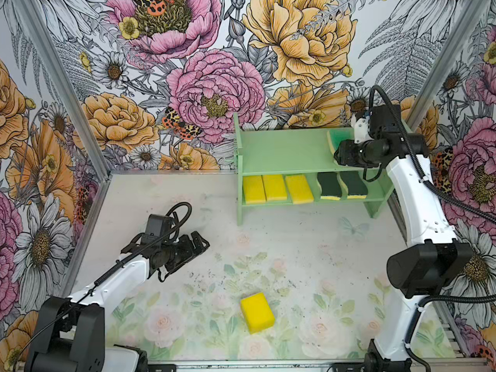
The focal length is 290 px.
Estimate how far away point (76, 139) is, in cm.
108.1
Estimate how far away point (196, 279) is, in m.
0.93
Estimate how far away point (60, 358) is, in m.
0.43
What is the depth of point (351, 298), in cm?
89.9
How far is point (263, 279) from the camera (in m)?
0.94
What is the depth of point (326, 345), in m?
0.82
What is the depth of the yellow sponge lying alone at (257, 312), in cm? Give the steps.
Edges: (244, 317), (270, 307)
Actual size ~ 7.9 cm
Size in pixels = sqrt((270 - 244)**2 + (317 - 307)**2) = 28 px
Depth = focal length * actual size / size in pixels = 290 * 7.9 / 28 = 81.8 cm
